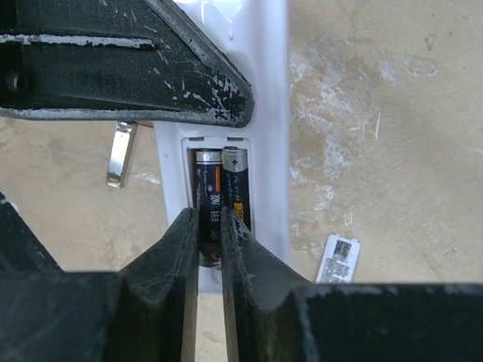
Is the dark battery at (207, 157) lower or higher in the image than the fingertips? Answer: higher
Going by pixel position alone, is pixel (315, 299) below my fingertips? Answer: yes
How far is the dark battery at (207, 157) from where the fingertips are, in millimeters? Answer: 23
